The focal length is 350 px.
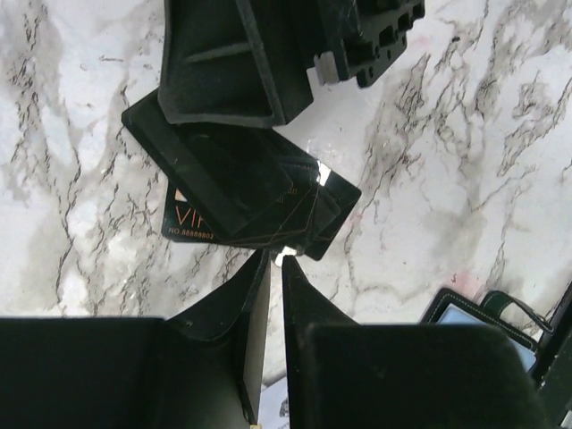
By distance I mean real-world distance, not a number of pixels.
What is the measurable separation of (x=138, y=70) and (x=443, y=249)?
0.22m

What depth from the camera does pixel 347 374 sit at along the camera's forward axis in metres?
0.03

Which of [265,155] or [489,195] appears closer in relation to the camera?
[265,155]

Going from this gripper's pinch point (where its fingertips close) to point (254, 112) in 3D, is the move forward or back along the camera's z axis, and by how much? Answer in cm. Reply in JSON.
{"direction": "back", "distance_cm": 3.1}

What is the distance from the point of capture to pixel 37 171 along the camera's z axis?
179 mm

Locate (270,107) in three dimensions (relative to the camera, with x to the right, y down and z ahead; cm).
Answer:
(-0.6, -3.6, 11.3)

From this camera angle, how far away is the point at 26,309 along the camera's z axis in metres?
0.19

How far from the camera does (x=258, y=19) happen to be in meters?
0.09

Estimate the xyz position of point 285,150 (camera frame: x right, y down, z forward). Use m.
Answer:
(-0.002, -0.040, 0.207)

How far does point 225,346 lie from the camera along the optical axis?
58mm

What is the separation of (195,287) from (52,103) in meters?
0.12

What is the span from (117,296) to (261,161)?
11.3 centimetres

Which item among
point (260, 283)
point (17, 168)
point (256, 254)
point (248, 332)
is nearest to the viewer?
point (248, 332)

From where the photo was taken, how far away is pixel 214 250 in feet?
0.69

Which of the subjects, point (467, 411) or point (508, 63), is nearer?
point (467, 411)

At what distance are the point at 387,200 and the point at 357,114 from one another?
5.9cm

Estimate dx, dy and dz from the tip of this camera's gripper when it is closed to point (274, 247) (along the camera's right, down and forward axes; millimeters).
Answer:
(-2, -1, 66)

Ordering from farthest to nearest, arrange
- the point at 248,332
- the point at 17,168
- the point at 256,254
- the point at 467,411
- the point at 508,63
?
the point at 508,63
the point at 17,168
the point at 256,254
the point at 248,332
the point at 467,411

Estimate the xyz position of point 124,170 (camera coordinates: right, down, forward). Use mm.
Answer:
(-89, -26, 189)

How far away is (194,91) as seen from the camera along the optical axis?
0.457 feet

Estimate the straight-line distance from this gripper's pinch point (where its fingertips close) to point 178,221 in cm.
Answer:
7.6

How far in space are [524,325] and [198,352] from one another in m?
0.32

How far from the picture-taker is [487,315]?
261mm

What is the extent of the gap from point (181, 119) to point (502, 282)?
0.26 metres

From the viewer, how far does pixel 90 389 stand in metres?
0.03

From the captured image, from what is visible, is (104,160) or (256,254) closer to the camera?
(256,254)

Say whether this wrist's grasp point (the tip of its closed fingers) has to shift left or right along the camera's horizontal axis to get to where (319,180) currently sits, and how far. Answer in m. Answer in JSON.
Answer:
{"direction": "right", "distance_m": 0.025}
